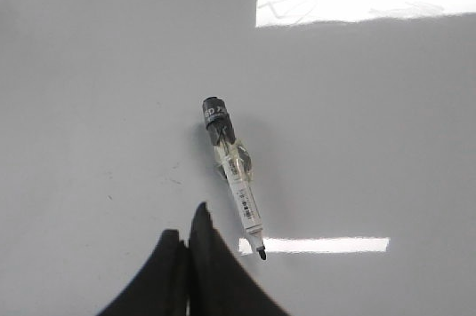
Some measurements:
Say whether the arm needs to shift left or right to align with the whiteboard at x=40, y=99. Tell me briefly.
Left, as far as I can tell.
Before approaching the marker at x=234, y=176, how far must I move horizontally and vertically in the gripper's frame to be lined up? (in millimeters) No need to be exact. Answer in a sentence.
Go 37 millimeters to the right and 60 millimeters down.
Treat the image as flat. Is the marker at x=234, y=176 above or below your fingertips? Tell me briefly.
In the image, the marker at x=234, y=176 is above the fingertips.
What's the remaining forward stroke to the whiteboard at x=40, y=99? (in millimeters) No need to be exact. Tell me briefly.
301 millimeters in the pointing direction.
